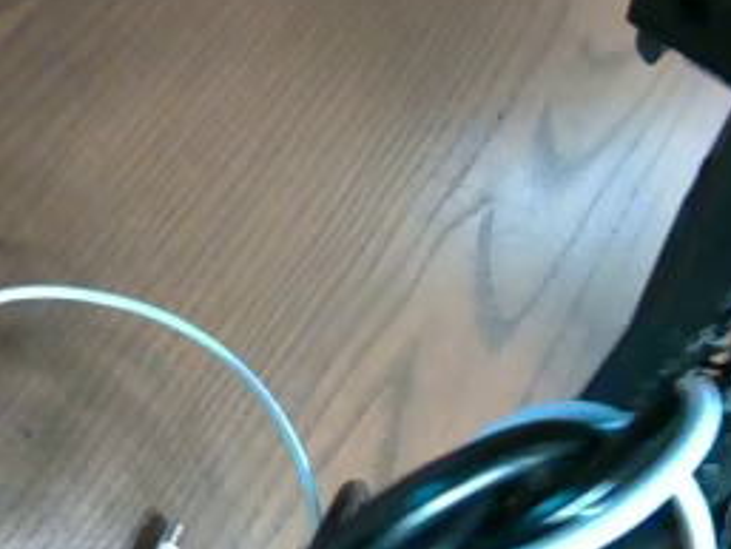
<question>the depth at the spot at <7, 308>?</question>
<answer>~243 mm</answer>
<question>What is the distance between the camera and the spot at <319, 143>?</question>
<answer>~342 mm</answer>
<question>Is the gap between the camera and the spot at <78, 18> smaller than 100 mm?</question>
<answer>no</answer>
<question>Give the depth of the spot at <294, 479> relative to the camera.</question>
<answer>~307 mm</answer>
<question>Estimate how far from the lens the spot at <723, 223> is.</question>
<answer>~127 mm</answer>
<question>How far into the scene is the spot at <376, 260>, counting from the camera?</question>
<answer>~355 mm</answer>
